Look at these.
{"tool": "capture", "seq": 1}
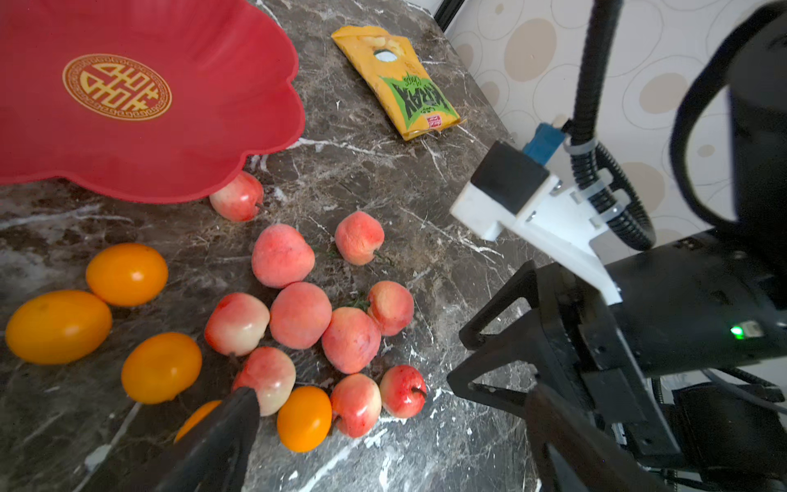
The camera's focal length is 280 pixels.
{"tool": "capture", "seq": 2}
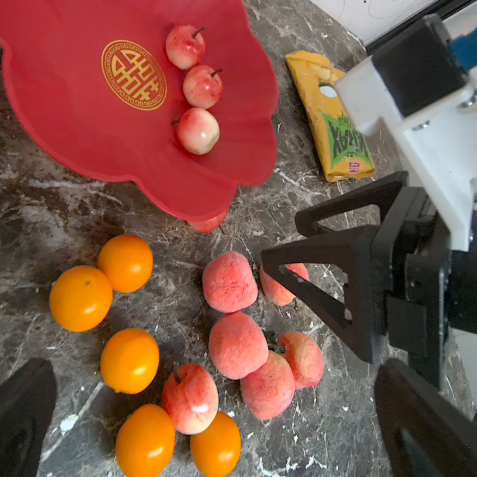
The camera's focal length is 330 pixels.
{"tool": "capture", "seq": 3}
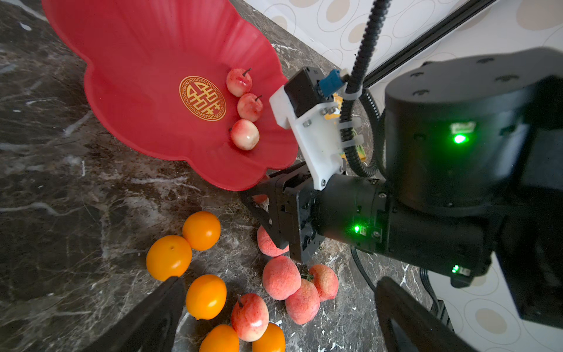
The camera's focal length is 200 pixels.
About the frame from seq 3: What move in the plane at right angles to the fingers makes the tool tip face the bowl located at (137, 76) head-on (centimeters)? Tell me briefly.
14 centimeters left and 8 centimeters up, then it's aligned.

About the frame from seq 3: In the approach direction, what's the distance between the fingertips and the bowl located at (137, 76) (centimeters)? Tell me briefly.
16 centimeters or so.

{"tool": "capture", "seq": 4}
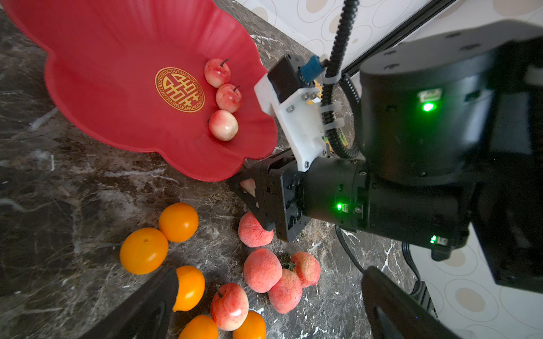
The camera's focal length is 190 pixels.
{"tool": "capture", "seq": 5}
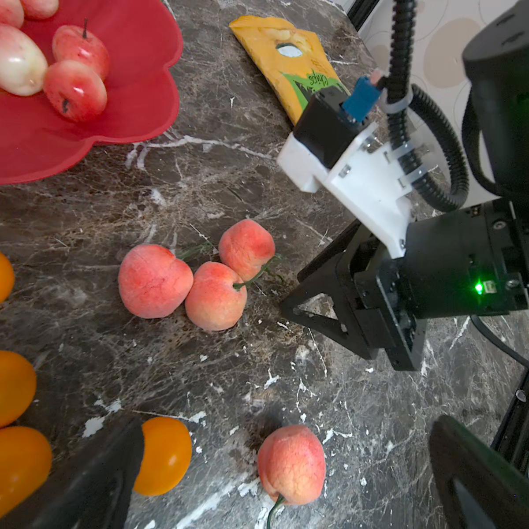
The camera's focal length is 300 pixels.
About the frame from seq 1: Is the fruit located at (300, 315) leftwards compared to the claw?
Yes.

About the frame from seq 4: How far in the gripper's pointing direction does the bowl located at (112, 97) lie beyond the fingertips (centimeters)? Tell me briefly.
That'd be 12 centimeters.

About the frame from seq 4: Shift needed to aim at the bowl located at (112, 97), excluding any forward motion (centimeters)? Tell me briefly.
15 centimeters left and 6 centimeters up.

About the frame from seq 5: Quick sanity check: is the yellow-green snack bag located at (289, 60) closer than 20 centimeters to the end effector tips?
No.

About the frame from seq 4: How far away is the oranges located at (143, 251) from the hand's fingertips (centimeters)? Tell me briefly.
roughly 11 centimeters

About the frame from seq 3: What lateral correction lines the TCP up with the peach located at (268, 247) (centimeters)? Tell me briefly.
Best guess: 1 centimeter left.

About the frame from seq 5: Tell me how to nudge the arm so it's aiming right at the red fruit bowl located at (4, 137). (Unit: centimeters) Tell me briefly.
Jog 18 centimeters left and 7 centimeters up.

